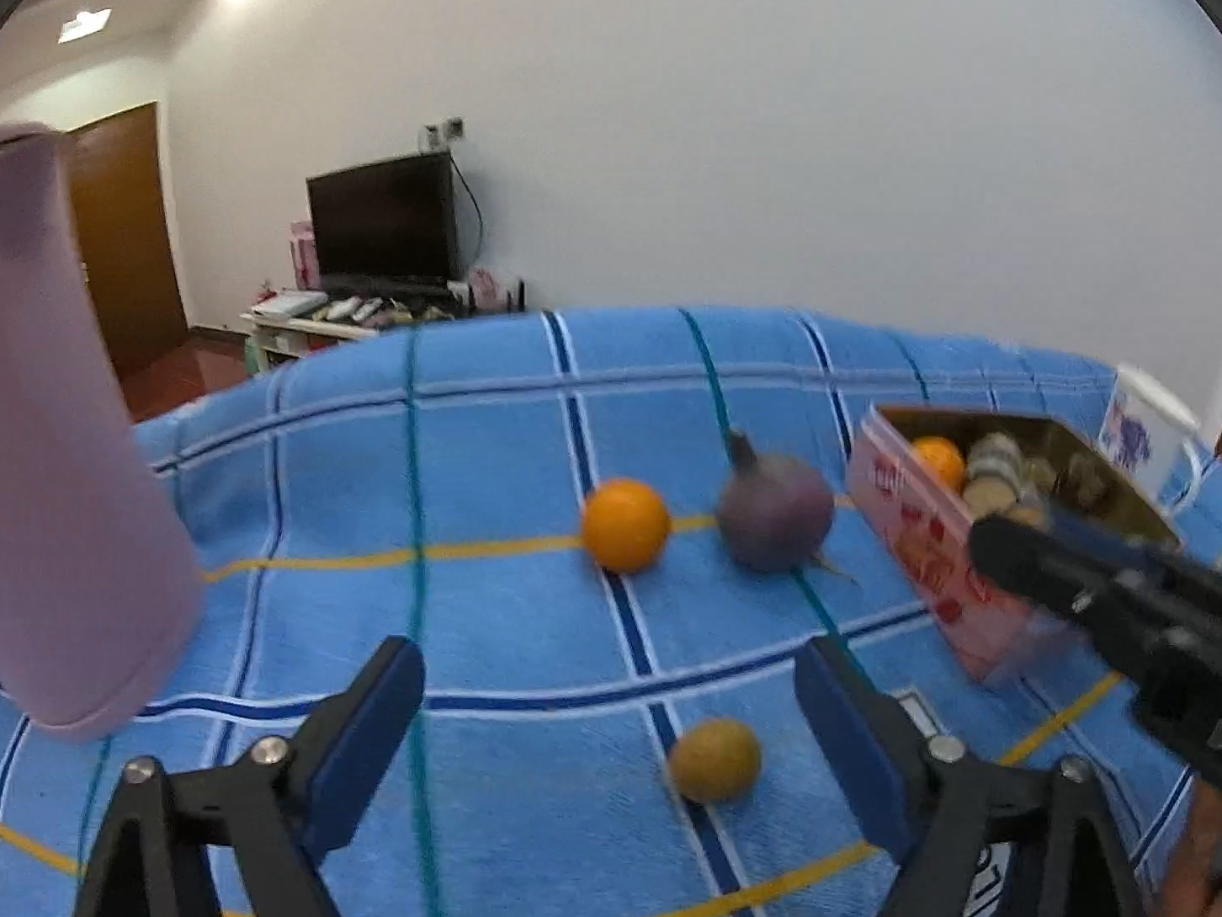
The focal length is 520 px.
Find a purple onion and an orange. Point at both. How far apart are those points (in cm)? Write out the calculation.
Purple onion: pixel (778, 510), depth ≈ 18.4 cm
Orange: pixel (624, 522), depth ≈ 19.4 cm
Gap in the image plane ≈ 5.8 cm
Depth gap = 19.4 - 18.4 = 1.0 cm
Total distance = √(gap in the image plane² + depth gap²) = √(5.8² + 1.0²) = 5.9 cm
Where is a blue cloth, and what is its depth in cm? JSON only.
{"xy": [581, 879], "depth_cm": 11.2}
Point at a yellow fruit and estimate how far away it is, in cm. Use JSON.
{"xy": [717, 758], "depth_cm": 12.2}
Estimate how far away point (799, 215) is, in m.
1.045
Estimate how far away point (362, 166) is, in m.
1.333
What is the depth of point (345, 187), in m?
1.410
